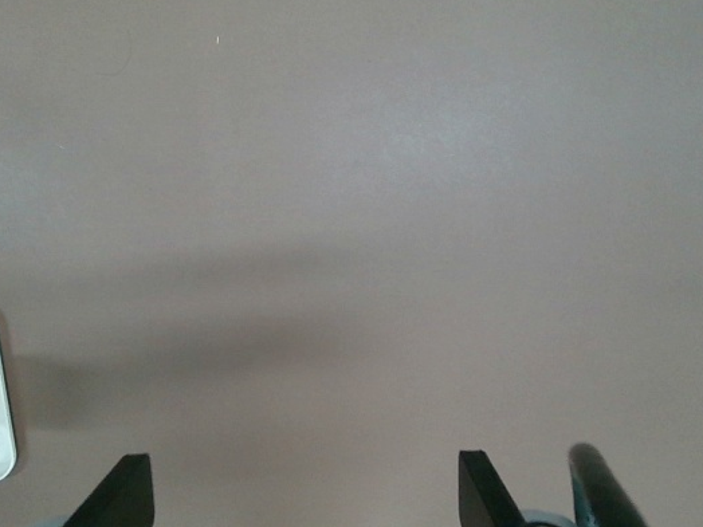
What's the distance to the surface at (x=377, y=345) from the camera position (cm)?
58.8 centimetres.
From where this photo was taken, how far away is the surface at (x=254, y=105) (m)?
0.548 metres.
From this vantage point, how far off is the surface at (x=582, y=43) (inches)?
21.3 inches.
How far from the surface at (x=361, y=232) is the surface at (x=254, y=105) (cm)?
17.7 centimetres.
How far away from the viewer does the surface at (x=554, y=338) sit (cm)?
58.9 centimetres.
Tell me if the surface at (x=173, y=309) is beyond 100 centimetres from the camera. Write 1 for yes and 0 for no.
0
